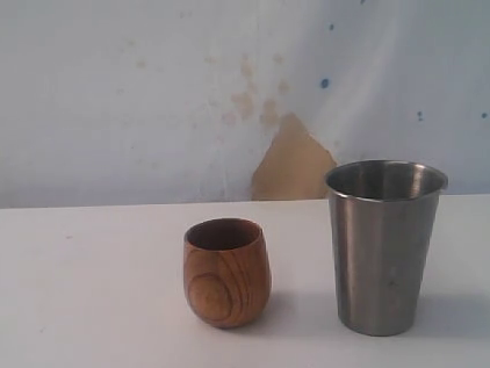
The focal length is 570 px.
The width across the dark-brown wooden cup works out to 3 inches.
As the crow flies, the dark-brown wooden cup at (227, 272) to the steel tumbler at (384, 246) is 5 inches.
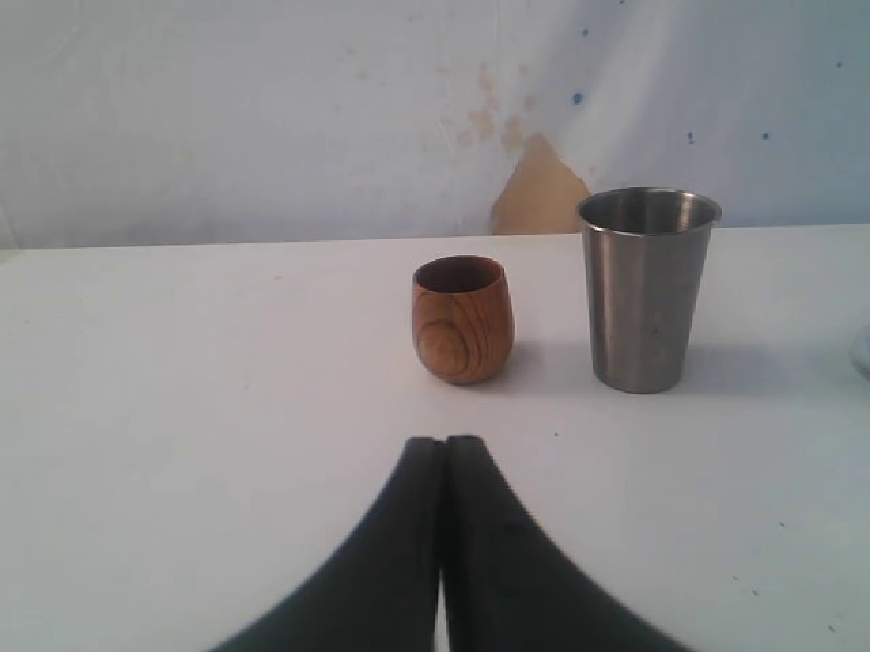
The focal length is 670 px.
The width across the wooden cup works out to 3 inches.
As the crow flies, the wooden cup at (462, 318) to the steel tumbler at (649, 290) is 5 inches.
